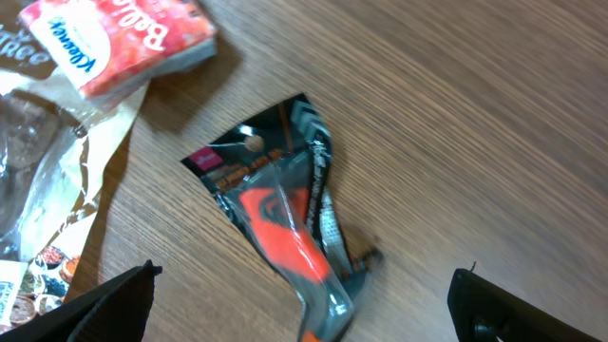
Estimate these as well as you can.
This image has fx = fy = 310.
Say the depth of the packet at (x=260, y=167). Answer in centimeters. approx. 16.6 cm
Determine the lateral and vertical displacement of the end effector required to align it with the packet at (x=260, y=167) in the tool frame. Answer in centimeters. 2.2 cm to the left and 0.3 cm up
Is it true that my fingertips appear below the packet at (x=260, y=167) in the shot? yes
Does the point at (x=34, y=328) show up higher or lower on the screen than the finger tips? lower
